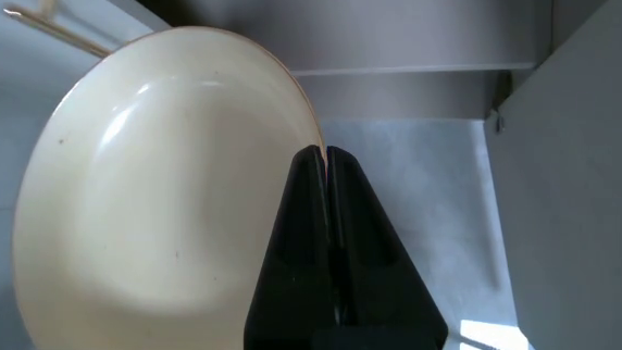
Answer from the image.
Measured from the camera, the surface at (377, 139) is 35 in away.
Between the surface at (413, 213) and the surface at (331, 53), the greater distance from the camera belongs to the surface at (413, 213).
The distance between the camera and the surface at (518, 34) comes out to 17 in.
